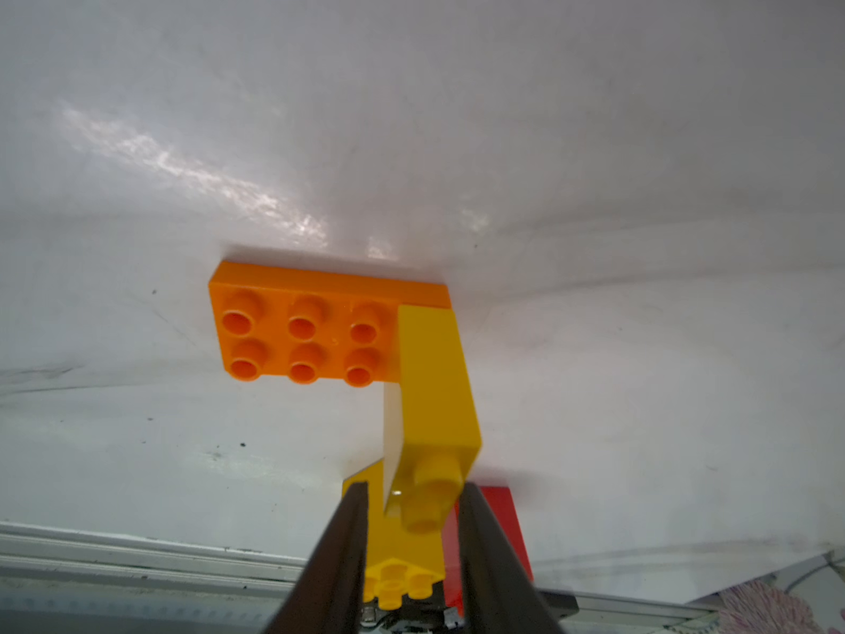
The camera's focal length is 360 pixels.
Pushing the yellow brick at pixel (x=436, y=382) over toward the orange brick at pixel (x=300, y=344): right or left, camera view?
Left
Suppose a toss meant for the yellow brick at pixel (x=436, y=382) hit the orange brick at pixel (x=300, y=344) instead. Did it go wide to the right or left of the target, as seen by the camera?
Left
